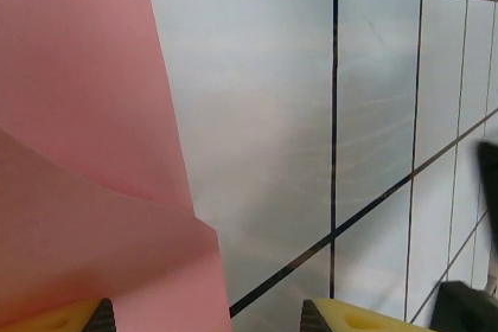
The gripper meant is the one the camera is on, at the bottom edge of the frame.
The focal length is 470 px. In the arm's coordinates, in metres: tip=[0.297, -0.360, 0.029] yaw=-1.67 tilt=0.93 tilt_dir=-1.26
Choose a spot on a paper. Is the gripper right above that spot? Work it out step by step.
Paper: at (1, 127)
Spot straight below the gripper: (139, 291)
Offset right in the picture: about -0.030 m
Offset up in the picture: about 0.039 m
Picture right, in the arm's axes = (cos(yaw), sin(yaw)) = (cos(-1.67), sin(-1.67)) = (-0.099, -0.995)
Picture up, in the arm's axes = (-sin(yaw), cos(yaw)) = (0.995, -0.099)
Move = offset right * picture right + offset up * picture up = -0.030 * (-0.099, -0.995) + 0.039 * (0.995, -0.099) = (0.042, 0.026) m
New position = tip + move = (0.297, -0.360) + (0.042, 0.026) = (0.339, -0.334) m
Distance to move = sqrt(0.042^2 + 0.026^2) = 0.049 m
Lined up (within 0.02 m)? 0.049 >= 0.02, so no
